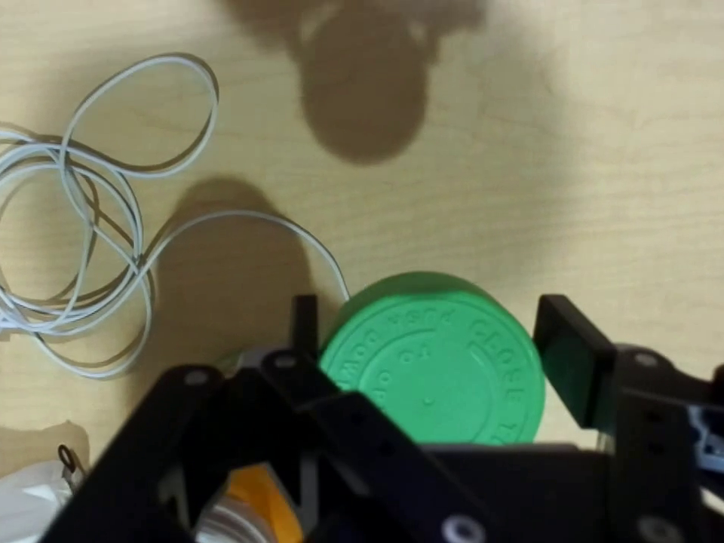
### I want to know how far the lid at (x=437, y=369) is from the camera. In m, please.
0.152

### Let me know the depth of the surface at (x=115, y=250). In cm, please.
34.0

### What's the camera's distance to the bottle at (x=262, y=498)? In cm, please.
20.4

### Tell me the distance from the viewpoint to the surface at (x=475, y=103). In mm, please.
341

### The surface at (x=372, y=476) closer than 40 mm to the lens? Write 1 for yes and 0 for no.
0

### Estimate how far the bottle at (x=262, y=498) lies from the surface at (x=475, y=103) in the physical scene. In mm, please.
255

